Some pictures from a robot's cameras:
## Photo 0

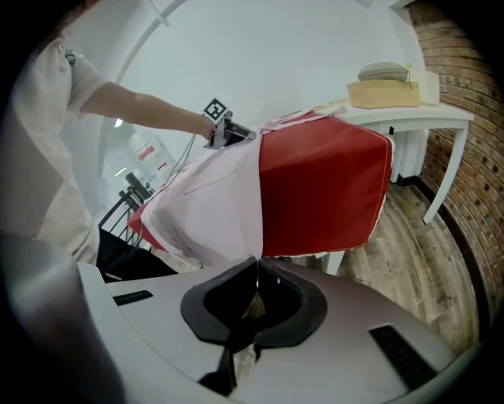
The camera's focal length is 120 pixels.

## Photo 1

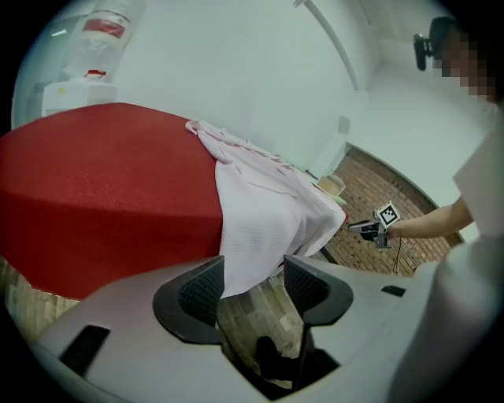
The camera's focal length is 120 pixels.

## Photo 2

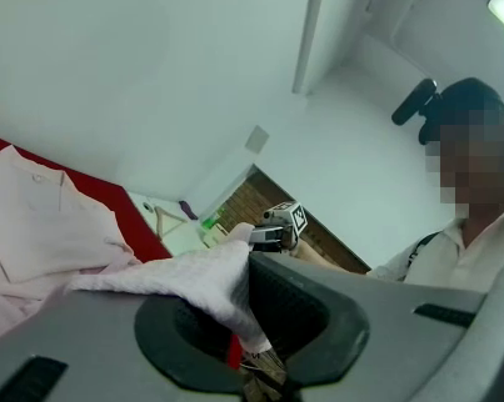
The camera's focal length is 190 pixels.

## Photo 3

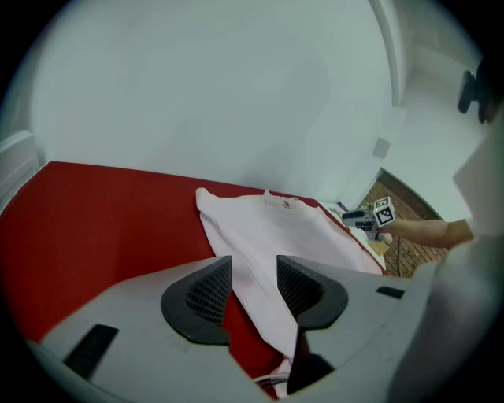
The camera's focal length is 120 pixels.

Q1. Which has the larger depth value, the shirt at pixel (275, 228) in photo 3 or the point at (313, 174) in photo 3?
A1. The point at (313, 174) in photo 3.

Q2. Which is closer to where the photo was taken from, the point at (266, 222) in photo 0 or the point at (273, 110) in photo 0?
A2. The point at (266, 222) in photo 0.

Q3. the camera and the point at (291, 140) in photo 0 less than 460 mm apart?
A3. Yes.

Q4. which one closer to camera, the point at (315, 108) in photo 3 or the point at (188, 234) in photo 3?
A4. The point at (188, 234) in photo 3.

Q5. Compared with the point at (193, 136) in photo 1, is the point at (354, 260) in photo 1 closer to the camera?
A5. No.

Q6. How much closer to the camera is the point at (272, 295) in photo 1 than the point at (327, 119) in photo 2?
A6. 817 mm.

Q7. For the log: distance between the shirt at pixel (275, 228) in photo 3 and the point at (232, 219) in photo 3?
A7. 108 mm.

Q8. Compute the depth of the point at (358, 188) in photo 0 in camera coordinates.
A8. 145 mm.

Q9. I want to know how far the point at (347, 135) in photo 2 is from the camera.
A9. 1561 mm.

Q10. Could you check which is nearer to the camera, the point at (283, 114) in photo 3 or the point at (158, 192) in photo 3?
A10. The point at (158, 192) in photo 3.

